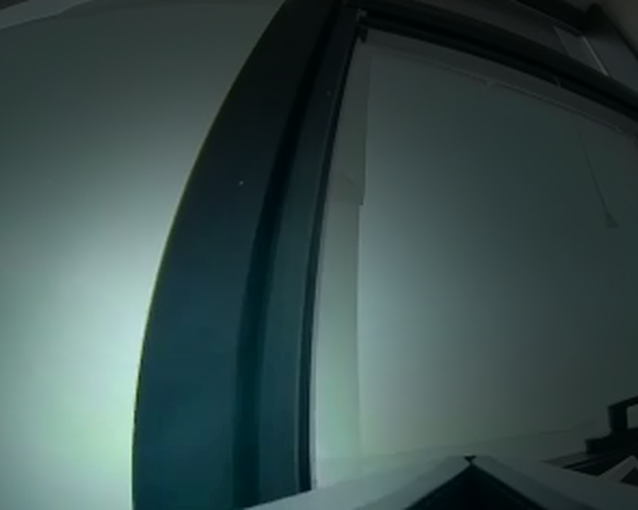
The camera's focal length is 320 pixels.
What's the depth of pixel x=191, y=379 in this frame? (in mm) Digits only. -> 239
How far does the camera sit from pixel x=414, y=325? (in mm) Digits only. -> 369
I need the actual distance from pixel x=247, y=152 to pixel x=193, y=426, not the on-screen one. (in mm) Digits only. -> 249
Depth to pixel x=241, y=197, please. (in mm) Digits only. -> 316
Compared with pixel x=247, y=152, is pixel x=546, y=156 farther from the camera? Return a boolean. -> true
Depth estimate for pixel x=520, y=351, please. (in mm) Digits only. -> 343
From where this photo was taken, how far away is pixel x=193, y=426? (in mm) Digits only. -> 222
